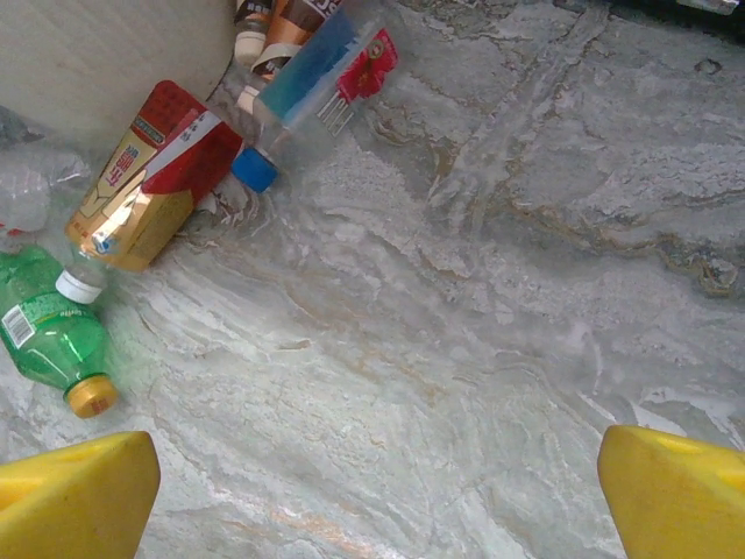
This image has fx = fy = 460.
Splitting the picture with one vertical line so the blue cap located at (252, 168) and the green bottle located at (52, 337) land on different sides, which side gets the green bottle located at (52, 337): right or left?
left
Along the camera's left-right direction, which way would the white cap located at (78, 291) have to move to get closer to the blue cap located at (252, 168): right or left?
right
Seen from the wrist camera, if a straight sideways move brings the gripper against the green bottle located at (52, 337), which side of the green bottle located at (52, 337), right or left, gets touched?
right
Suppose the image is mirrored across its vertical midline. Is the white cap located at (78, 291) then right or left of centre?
right
